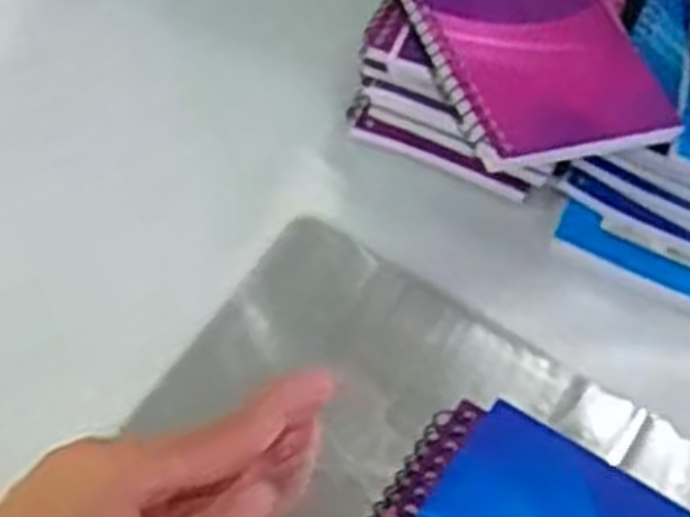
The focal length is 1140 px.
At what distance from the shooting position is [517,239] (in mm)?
473

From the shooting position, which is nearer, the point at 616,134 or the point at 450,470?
the point at 450,470

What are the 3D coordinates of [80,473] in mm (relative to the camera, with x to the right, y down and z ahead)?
(-76, 62, 330)

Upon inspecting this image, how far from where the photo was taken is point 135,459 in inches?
13.17

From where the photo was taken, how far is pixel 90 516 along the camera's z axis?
32.1cm

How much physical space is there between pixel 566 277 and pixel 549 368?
4.5 centimetres

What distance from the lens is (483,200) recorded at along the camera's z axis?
480mm

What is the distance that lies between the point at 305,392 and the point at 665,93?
0.200m

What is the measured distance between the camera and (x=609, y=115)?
0.435 metres

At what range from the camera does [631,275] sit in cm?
46.7

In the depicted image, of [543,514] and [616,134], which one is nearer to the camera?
[543,514]

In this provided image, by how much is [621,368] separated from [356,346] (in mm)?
104

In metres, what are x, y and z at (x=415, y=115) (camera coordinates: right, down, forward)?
(0.029, -0.059, 0.476)

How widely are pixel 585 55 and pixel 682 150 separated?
5.3 centimetres

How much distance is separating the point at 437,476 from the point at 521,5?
21.1 cm

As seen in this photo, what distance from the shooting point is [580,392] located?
43.2cm

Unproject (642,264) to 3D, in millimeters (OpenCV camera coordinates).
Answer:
(122, 3, 471)

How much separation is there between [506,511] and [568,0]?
0.226 metres

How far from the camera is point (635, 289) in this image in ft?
1.526

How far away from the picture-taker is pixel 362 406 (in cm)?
42.7
